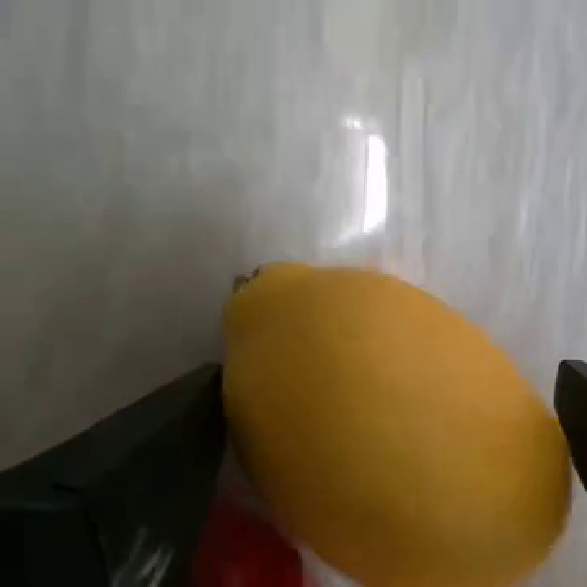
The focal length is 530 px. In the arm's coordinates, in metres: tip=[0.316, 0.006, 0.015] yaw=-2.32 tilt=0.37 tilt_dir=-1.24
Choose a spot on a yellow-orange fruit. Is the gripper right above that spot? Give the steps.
Yellow-orange fruit: at (388, 432)
Spot straight below the gripper: (391, 385)
Gap right in the picture ~ -0.009 m
Gap up in the picture ~ -0.001 m
Picture right, in the arm's axes = (cos(yaw), sin(yaw)) = (cos(-2.32), sin(-2.32)) = (-0.681, -0.732)
Picture up, in the arm's axes = (-sin(yaw), cos(yaw)) = (0.732, -0.681)
Move = gap right * picture right + gap up * picture up = -0.009 * (-0.681, -0.732) + (-0.001) * (0.732, -0.681) = (0.005, 0.007) m
Target = tip + move = (0.316, 0.006) + (0.005, 0.007) = (0.321, 0.013) m
Distance to move = sqrt(0.005**2 + 0.007**2) = 0.009 m
Lined up (within 0.02 m)? 0.009 < 0.02, so yes
